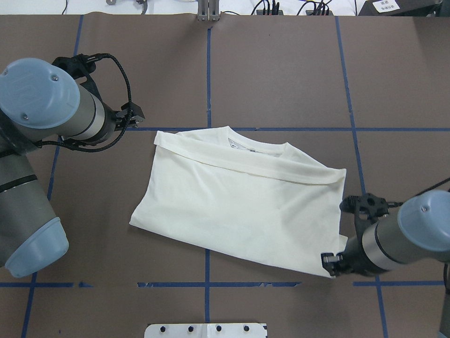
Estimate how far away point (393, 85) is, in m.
0.95
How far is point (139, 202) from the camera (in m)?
0.81
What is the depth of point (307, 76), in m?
0.97
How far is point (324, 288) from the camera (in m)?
0.76
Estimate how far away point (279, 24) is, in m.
1.03
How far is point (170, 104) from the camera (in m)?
0.93
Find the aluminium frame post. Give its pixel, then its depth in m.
(208, 10), 0.992 m
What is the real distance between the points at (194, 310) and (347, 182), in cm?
49.2
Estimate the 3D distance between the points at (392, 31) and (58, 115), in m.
1.05
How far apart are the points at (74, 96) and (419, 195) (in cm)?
45.8
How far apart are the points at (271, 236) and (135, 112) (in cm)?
42.6
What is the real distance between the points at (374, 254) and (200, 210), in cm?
39.8
